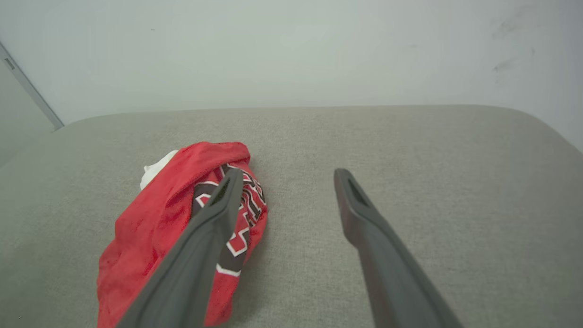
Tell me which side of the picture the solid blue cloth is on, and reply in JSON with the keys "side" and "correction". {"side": "left", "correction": "The cloth is not solid blue; it is red with a black and white patterned part."}
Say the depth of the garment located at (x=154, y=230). 17.7cm
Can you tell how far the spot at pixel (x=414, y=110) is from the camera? 43.0cm
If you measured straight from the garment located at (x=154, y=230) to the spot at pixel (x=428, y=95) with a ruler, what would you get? 64.4cm
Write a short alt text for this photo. Gripper fingers over a grey surface with red cloth
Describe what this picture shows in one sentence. A crumpled red cloth with a black and white patterned band lies on the left of a plain grey surface in front of a pale wall, with two dark gripper fingers reaching in from the bottom.
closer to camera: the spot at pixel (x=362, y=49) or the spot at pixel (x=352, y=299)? the spot at pixel (x=352, y=299)
